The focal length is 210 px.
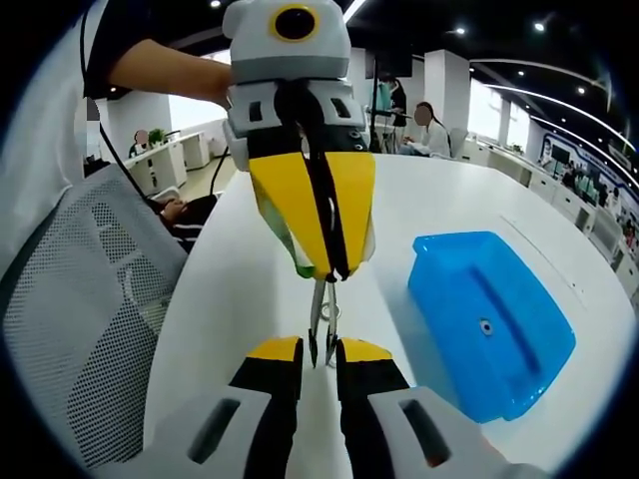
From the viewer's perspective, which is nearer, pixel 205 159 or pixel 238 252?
pixel 238 252

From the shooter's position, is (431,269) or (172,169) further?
(172,169)

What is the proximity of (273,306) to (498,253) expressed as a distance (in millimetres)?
243

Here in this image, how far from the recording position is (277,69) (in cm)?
9.8

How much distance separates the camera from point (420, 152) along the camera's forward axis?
5.898 feet

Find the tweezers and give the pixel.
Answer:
[318, 302]

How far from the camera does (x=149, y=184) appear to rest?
2485 mm

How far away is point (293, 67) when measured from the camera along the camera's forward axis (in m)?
0.099

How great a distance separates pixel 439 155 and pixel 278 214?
2239 mm

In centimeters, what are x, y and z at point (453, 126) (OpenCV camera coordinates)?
(255.5, -227.7, 301.4)

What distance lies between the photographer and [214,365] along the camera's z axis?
127 millimetres

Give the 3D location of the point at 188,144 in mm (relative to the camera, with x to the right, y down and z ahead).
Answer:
(-2443, -1833, 2992)

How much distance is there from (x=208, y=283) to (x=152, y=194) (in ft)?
12.042

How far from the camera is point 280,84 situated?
0.341ft

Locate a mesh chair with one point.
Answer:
(91, 330)

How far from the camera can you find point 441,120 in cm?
293.8

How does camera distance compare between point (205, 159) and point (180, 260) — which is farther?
point (205, 159)

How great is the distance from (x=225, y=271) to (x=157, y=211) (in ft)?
2.281

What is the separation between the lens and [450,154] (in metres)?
1.804
